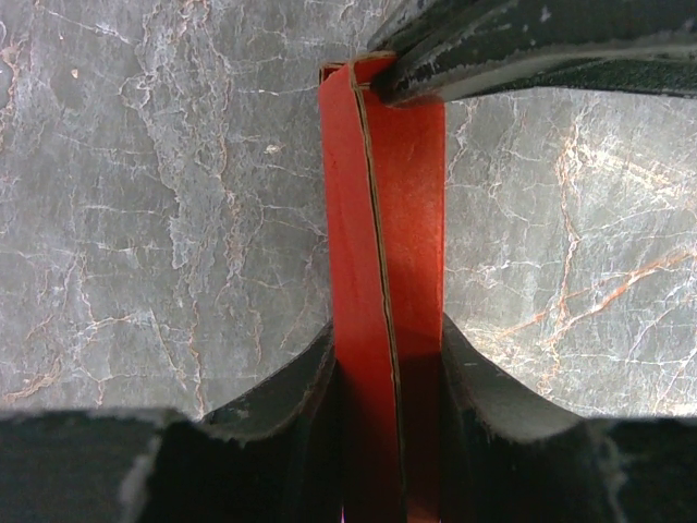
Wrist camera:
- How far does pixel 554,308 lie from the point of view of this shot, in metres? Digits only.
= 0.178
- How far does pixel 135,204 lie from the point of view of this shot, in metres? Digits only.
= 0.186
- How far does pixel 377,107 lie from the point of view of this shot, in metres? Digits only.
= 0.089
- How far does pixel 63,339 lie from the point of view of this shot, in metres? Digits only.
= 0.202
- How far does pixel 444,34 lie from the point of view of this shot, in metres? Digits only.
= 0.066
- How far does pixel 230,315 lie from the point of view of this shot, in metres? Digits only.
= 0.192
